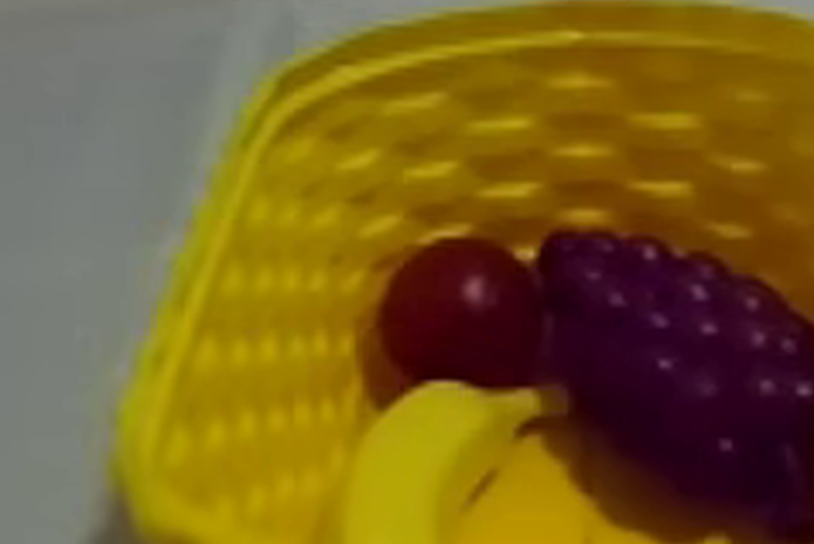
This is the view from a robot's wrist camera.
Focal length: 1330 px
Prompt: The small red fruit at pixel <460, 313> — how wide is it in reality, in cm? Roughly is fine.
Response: 5 cm.

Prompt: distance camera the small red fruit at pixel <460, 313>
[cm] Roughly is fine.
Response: 39 cm.

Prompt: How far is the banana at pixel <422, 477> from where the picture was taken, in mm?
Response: 343 mm.

